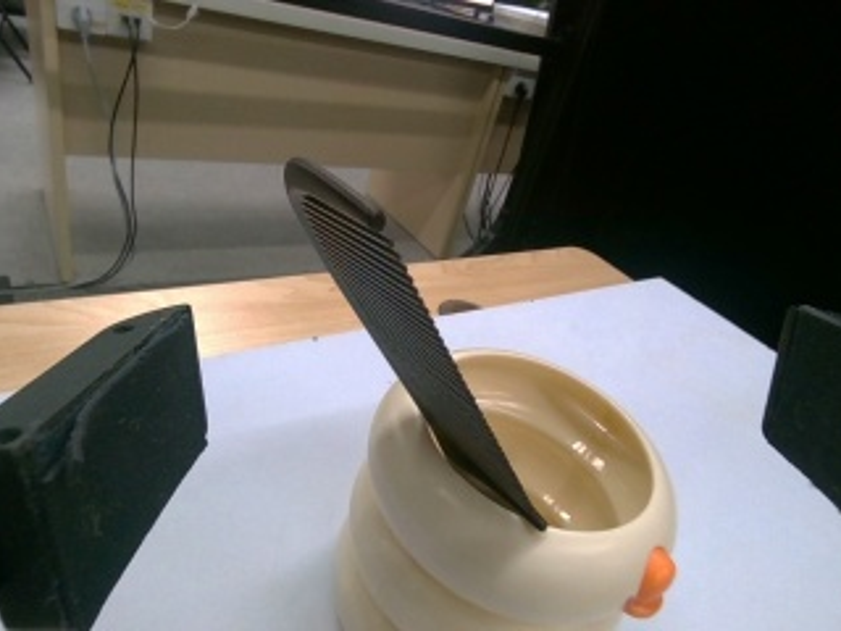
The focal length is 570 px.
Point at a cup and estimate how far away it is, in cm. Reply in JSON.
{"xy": [448, 566], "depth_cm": 15.9}
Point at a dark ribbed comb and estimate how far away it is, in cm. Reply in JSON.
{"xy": [340, 216], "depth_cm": 10.0}
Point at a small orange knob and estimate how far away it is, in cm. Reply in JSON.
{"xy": [650, 600], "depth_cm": 16.2}
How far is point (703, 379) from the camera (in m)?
0.440
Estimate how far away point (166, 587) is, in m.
0.214
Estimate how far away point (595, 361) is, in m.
0.427
